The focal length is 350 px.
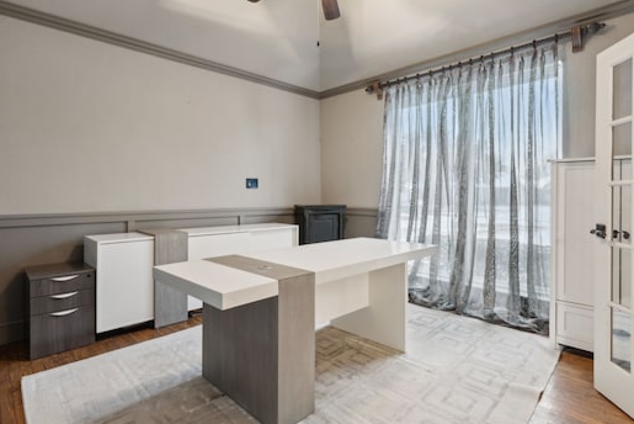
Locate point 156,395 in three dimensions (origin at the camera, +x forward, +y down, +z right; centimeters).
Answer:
(208, 106, -93)

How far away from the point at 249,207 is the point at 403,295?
2289 mm

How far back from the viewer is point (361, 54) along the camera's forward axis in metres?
4.00

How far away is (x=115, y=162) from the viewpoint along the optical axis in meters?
3.22

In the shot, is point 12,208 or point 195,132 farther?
point 195,132

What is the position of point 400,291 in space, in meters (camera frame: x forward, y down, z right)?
(2.64, 0.59, 0.62)

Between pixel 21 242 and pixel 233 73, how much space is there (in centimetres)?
258

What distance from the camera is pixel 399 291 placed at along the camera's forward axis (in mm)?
2646

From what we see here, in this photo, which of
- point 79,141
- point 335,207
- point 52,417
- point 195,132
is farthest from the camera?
point 335,207

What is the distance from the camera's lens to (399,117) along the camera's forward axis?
400cm

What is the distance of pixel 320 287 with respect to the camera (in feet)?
7.79

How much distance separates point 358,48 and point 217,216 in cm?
248

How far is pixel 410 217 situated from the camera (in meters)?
3.87

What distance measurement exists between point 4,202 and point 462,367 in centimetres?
358

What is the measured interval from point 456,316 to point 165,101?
3544 millimetres

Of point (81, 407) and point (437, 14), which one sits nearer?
point (81, 407)

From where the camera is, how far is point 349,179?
4.67 metres

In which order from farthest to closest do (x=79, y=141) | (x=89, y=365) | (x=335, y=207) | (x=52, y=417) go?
(x=335, y=207) → (x=79, y=141) → (x=89, y=365) → (x=52, y=417)

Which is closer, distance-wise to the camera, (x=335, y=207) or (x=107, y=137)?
(x=107, y=137)

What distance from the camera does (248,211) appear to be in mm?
4246

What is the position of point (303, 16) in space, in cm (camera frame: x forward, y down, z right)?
(362, -205, -14)

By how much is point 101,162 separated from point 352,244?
7.71ft

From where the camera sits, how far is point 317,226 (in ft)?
14.3
